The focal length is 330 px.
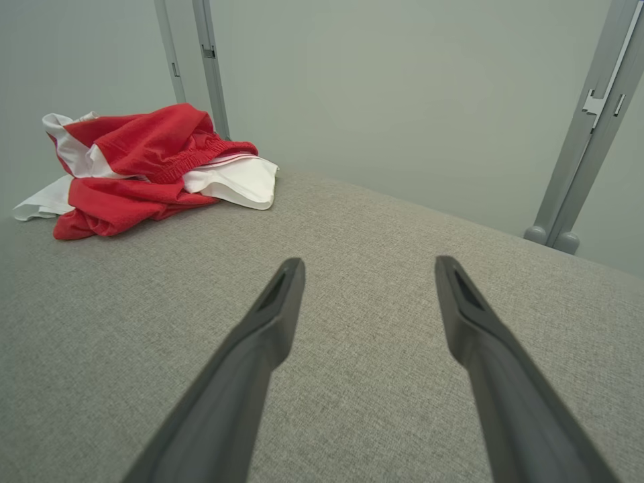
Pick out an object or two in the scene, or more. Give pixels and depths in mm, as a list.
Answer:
- garment (143, 168): 370 mm

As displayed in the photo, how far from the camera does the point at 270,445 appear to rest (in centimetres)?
18.3

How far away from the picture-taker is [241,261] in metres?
0.314

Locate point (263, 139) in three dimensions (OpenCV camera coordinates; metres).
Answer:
(-0.169, -0.302, 1.000)

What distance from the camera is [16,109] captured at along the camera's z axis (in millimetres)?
713

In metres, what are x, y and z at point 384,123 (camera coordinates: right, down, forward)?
(0.139, -0.264, 0.722)

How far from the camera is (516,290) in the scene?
0.272 meters

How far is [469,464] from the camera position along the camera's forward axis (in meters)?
0.164

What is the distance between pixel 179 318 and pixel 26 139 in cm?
76.3

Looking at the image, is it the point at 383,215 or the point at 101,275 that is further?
the point at 383,215

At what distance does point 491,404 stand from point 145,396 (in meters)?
0.219

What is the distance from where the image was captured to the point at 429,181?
2.335 ft

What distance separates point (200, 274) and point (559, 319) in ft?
0.994

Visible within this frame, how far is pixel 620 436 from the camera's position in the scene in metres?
0.168

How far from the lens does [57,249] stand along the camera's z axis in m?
0.355

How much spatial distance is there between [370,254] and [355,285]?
4.6 cm

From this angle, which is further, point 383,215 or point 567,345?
point 383,215

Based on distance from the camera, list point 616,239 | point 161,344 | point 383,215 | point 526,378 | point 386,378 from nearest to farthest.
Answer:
point 526,378, point 386,378, point 161,344, point 383,215, point 616,239
